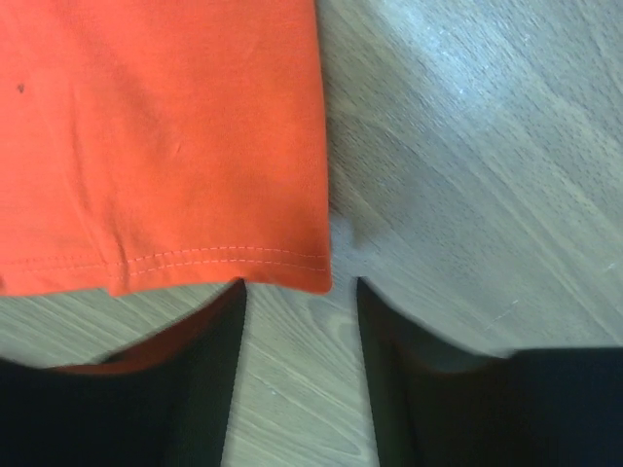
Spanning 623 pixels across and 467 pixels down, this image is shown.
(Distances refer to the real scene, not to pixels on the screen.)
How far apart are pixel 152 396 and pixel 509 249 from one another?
147 mm

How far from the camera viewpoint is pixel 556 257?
161mm

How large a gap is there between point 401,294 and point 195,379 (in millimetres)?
114

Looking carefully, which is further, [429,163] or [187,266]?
[187,266]

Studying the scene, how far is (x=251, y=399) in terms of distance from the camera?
8.94 inches

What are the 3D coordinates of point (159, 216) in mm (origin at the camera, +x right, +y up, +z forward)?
(-64, 8, 159)

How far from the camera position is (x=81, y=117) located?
140mm

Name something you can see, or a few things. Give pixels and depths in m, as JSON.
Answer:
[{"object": "stitched hem", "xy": [195, 255], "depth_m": 0.165}]

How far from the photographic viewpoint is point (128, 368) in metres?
0.065

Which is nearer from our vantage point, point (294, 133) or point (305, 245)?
point (294, 133)

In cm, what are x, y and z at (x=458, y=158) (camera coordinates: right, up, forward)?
(5.3, 2.9, 14.1)

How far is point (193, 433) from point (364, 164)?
103mm

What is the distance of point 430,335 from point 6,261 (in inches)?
7.73

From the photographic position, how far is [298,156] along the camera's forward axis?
14.1 cm

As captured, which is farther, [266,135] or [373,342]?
[266,135]

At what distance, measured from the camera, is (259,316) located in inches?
7.47

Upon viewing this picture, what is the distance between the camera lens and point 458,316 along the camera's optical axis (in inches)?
7.18

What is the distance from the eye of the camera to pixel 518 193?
14.7 cm
